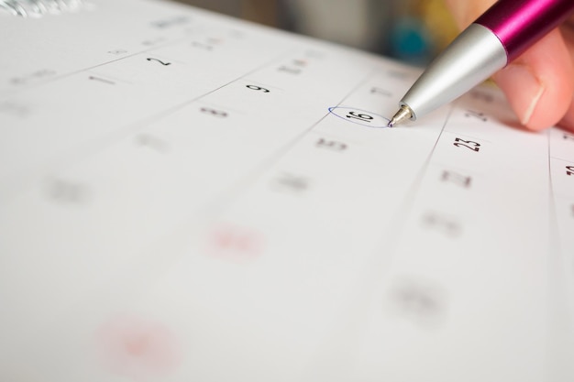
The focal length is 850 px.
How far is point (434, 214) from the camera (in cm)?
12.9
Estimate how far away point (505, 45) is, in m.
0.162
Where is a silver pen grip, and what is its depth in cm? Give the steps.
Pixel: (456, 70)
Edge pixels: (408, 108), (497, 38)
Size in pixels = sqrt((497 - 408)^2 + (108 - 38)^2) = 113 px
True size ≈ 2.1 cm
Distance from the camera = focal length * true size / size in pixels = 850 * 2.1 / 113 = 15.8 cm
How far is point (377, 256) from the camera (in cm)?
12.0
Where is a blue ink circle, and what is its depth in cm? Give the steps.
Pixel: (359, 116)
Edge pixels: (329, 109), (388, 123)
Size in pixels = sqrt((388 - 329)^2 + (123 - 109)^2) = 61 px
True size ≈ 1.1 cm
Distance from the camera = focal length * true size / size in pixels = 850 * 1.1 / 61 = 15.3 cm
